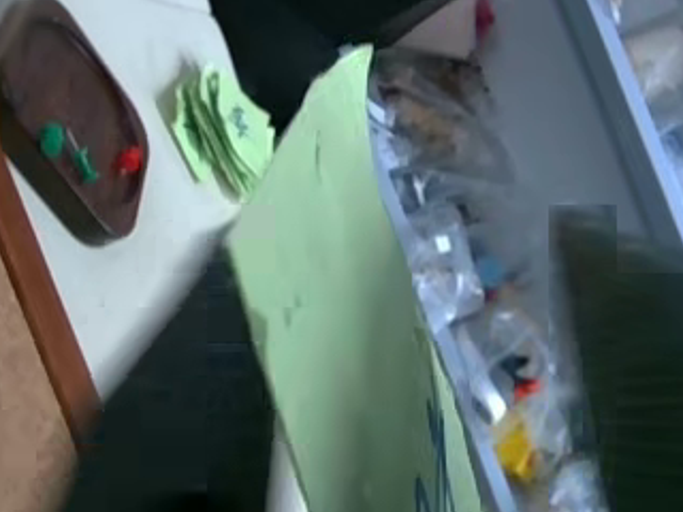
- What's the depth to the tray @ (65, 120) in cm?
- 31.2 centimeters
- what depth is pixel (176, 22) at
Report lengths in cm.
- 51.1 centimeters
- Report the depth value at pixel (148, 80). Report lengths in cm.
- 44.4 centimeters
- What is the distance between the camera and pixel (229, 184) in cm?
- 50.5 centimeters
